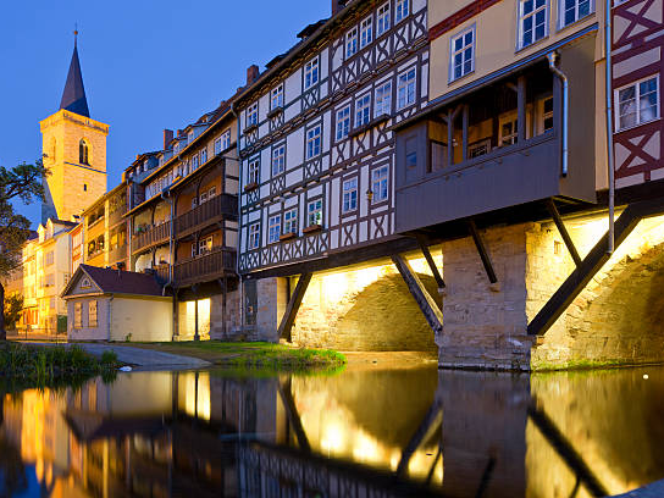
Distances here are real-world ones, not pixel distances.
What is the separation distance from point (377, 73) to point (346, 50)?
2347 mm

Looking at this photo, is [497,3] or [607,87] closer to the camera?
[607,87]

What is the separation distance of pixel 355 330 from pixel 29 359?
39.3 feet

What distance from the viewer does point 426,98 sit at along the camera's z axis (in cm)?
1615

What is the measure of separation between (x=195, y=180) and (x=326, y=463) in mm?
26683

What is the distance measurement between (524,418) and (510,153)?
22.4ft

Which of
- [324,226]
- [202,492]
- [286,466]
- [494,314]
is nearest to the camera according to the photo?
[202,492]

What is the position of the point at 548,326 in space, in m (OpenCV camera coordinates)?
(4.58, 1.64, 12.34)

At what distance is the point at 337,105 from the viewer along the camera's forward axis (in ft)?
66.4

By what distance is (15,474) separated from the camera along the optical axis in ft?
13.4

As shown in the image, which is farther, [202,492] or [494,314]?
[494,314]

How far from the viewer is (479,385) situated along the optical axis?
1066 centimetres

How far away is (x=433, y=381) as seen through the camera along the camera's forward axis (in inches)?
460

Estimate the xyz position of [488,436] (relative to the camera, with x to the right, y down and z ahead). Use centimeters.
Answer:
(150, 180, 559)

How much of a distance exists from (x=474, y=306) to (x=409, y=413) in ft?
24.5

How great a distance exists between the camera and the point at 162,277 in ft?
110

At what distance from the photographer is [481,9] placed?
14438mm

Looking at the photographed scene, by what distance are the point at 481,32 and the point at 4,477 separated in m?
13.9

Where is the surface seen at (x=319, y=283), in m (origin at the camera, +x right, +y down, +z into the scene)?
(-0.49, 1.32, 22.05)

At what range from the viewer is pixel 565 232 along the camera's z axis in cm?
1172

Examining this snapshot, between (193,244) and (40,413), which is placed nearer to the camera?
(40,413)

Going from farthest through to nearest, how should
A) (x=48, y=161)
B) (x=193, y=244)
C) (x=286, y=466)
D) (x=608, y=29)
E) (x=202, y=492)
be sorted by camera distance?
(x=48, y=161), (x=193, y=244), (x=608, y=29), (x=286, y=466), (x=202, y=492)

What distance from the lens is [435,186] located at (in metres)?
14.0
